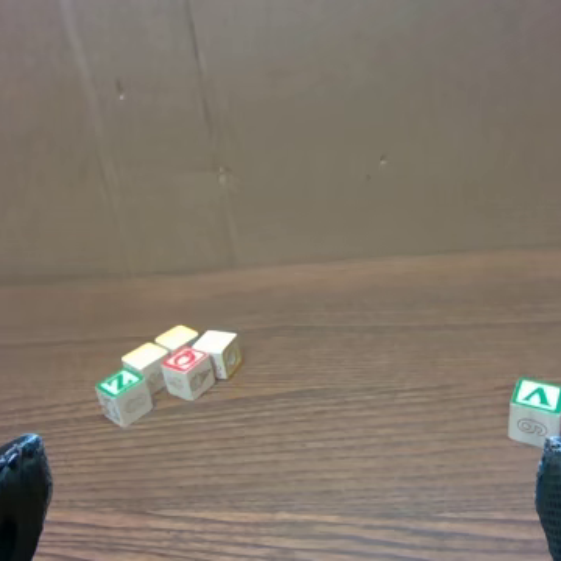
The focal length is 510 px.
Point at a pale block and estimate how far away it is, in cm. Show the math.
Location: (535, 404)
Endpoints: (530, 443), (543, 382)
Size in the image = sqrt((543 - 530)**2 + (443 - 382)**2) = 62 px
True size ~ 4.0 cm
Depth = focal length * true size / size in the image = 510 * 4.0 / 62 = 32.9 cm
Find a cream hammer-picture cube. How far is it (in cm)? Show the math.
Location: (123, 390)
Endpoints: (111, 375), (137, 418)
Size in the image = sqrt((137 - 111)**2 + (418 - 375)**2) = 50 px
True size ~ 4.0 cm
Depth = focal length * true size / size in the image = 510 * 4.0 / 50 = 40.8 cm
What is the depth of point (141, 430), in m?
0.390
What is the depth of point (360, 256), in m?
0.622
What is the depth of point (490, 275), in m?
0.544
